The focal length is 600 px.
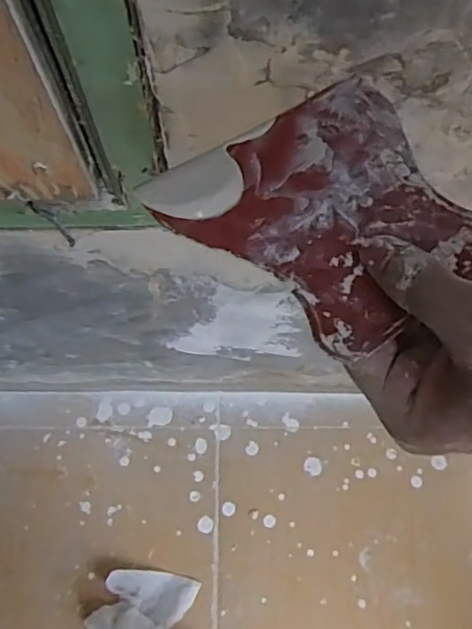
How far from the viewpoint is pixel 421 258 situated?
0.689 feet

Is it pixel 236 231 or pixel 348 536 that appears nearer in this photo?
pixel 236 231

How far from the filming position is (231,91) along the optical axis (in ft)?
0.980

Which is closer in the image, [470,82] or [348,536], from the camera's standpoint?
[470,82]

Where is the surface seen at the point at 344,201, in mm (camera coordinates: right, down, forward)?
(44, -46, 243)

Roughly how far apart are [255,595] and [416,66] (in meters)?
0.695

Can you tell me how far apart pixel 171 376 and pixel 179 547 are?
0.223 metres

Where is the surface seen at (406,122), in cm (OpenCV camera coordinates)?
(9.1, -10.3, 31.9)

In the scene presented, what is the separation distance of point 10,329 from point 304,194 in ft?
1.548

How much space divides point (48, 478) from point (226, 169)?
70.2cm

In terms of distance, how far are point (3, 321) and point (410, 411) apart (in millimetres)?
500

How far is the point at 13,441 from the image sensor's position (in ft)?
2.784

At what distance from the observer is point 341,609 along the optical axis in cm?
77.6

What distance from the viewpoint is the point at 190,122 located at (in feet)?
1.055

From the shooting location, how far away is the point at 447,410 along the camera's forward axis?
197mm

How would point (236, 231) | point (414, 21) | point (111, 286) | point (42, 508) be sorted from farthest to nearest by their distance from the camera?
1. point (42, 508)
2. point (111, 286)
3. point (414, 21)
4. point (236, 231)

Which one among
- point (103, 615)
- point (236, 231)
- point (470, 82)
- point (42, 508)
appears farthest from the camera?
point (42, 508)

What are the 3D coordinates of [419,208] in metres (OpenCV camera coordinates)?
(0.074, -0.043, 0.244)

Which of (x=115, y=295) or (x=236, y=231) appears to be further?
(x=115, y=295)

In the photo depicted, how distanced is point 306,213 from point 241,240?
30 mm

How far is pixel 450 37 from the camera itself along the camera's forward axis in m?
0.264

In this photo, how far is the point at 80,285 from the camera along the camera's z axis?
0.522m

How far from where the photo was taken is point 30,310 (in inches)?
22.77
